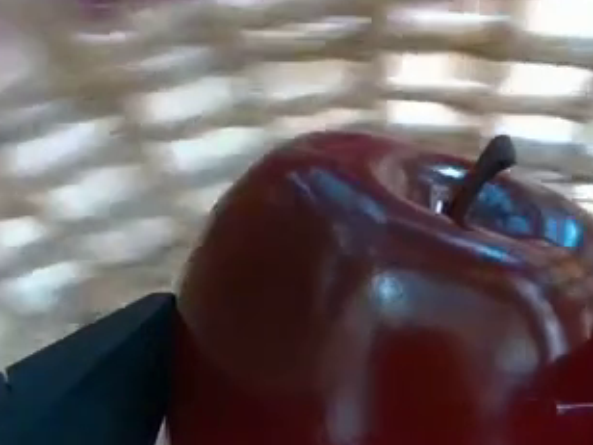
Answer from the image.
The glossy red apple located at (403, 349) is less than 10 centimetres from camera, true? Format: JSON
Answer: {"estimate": true}
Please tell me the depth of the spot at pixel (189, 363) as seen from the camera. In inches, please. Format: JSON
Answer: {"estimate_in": 3.7}
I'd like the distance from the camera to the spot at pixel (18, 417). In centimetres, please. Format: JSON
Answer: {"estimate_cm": 6.8}
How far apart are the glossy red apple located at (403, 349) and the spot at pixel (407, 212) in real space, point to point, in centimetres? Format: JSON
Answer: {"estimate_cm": 1.9}
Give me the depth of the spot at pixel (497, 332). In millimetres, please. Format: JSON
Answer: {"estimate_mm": 78}
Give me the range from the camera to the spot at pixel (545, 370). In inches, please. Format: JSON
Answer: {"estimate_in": 3.1}
